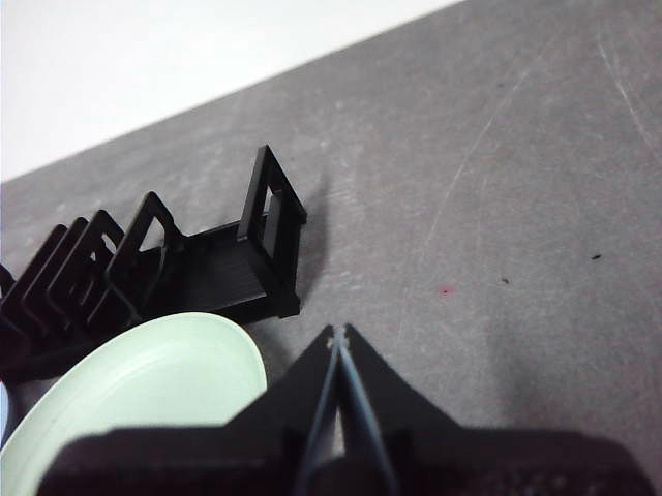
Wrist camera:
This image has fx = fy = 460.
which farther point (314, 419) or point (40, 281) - point (40, 281)
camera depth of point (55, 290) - 13.5 in
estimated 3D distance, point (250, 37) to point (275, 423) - 28.9 in
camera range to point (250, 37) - 28.0 in
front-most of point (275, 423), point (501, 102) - point (275, 423)
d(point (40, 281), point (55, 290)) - 0.9 in
